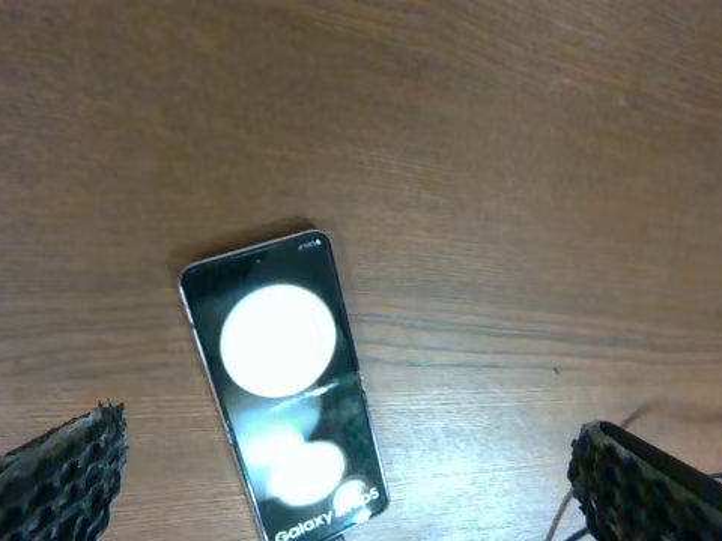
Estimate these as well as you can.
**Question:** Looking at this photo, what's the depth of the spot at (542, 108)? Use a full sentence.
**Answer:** Relative to the camera, the spot at (542, 108) sits at a depth of 28 centimeters.

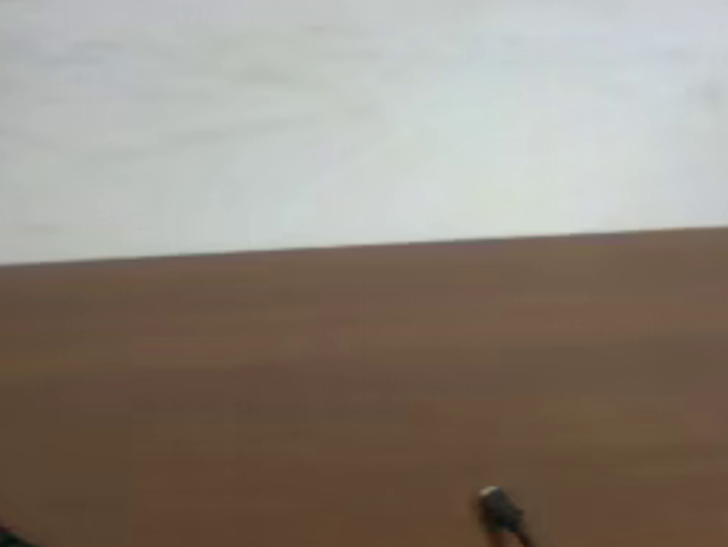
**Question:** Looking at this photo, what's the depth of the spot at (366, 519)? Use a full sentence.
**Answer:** Relative to the camera, the spot at (366, 519) sits at a depth of 38 centimeters.

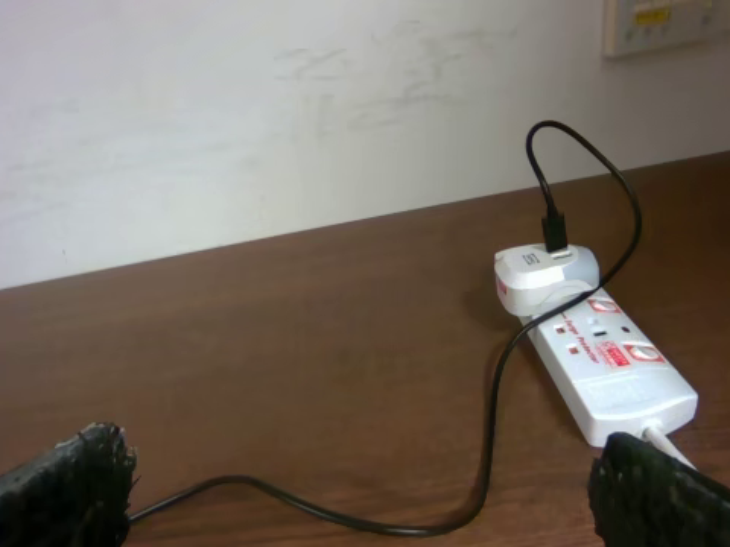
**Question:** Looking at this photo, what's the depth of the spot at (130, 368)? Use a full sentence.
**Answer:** Relative to the camera, the spot at (130, 368) sits at a depth of 43 centimeters.

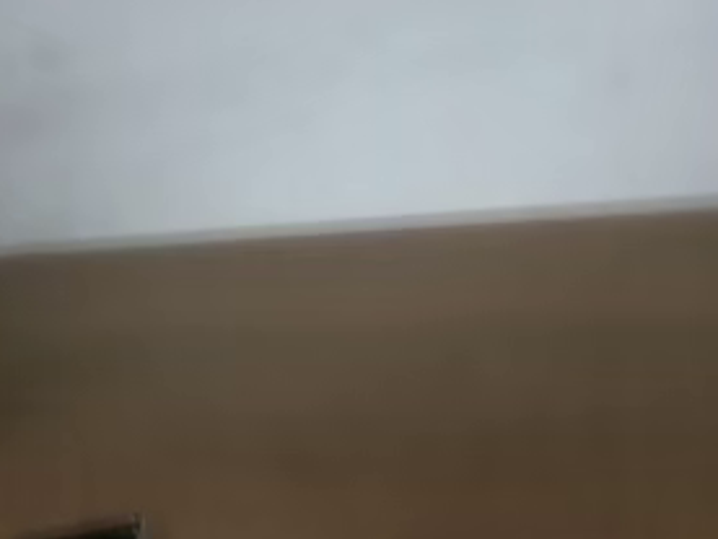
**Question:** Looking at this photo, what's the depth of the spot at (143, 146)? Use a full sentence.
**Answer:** Relative to the camera, the spot at (143, 146) sits at a depth of 73 centimeters.

